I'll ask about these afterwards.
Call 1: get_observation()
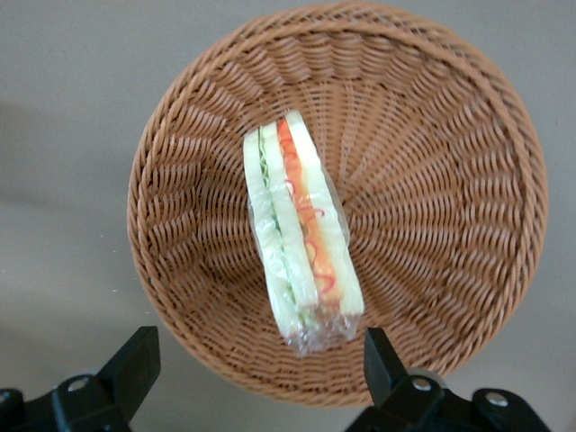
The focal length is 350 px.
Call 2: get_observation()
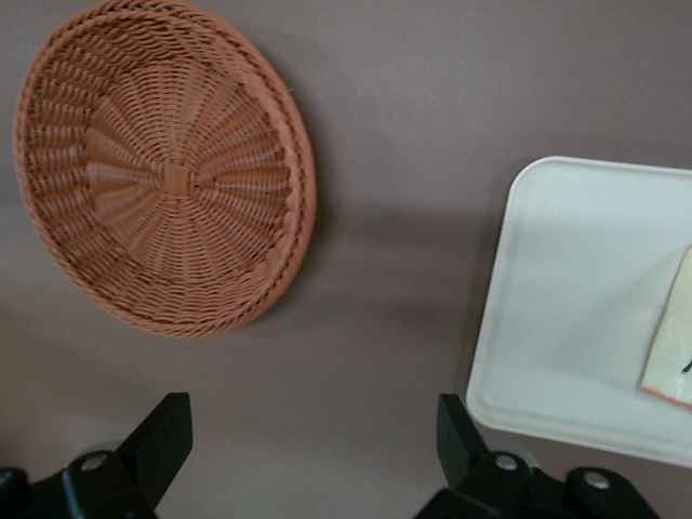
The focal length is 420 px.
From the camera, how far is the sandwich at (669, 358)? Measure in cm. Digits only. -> 37
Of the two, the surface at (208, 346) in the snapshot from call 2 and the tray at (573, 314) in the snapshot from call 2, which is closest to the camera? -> tray at (573, 314) in the snapshot from call 2
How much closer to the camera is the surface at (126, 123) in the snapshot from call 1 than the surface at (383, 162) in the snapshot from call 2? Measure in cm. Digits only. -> 9
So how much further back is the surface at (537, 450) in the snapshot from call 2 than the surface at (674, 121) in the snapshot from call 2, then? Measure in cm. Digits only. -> 10
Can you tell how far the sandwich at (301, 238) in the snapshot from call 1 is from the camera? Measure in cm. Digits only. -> 20
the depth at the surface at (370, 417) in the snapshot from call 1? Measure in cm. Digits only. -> 8
